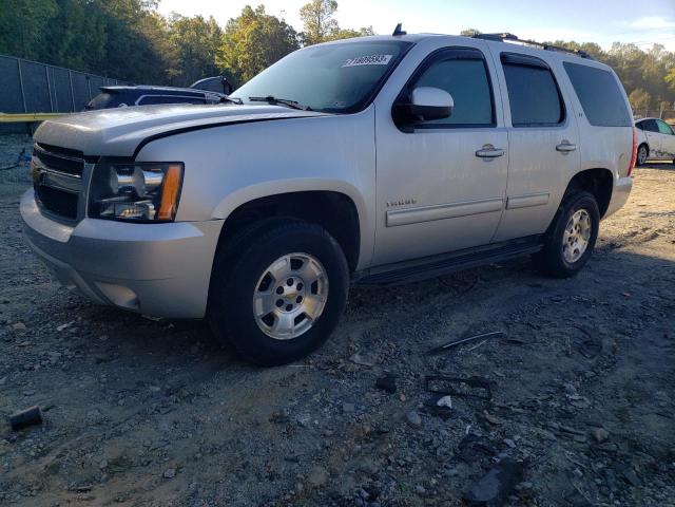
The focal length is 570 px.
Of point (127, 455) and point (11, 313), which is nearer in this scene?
point (127, 455)

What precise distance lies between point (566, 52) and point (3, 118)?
45.0 feet

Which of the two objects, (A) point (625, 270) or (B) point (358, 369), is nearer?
(B) point (358, 369)

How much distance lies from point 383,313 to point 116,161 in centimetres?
230

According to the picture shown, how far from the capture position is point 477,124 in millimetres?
4254

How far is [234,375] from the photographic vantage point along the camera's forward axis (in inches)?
128

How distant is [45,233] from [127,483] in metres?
1.51

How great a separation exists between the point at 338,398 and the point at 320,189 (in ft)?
3.87

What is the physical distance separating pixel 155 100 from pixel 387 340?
21.7 ft

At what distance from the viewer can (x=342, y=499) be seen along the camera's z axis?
2.30 meters

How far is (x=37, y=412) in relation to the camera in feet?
8.86

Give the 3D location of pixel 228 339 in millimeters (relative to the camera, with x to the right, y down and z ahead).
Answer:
(-607, 478, 3162)

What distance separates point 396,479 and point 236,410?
915 mm

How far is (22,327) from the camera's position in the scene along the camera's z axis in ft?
12.2

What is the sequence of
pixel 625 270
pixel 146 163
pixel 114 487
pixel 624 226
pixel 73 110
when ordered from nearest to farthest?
pixel 114 487, pixel 146 163, pixel 625 270, pixel 624 226, pixel 73 110

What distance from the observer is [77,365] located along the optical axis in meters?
3.27

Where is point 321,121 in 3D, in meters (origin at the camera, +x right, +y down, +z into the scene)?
(-0.10, -0.77, 3.34)

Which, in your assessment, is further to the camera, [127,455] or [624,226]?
[624,226]

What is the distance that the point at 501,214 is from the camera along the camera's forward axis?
15.0ft

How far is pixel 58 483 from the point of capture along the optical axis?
232 cm

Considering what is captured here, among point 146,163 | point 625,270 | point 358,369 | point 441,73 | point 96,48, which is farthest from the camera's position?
point 96,48

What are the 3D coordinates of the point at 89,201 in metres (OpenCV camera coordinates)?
(-1.27, -0.27, 2.90)

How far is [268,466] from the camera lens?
2.48 m
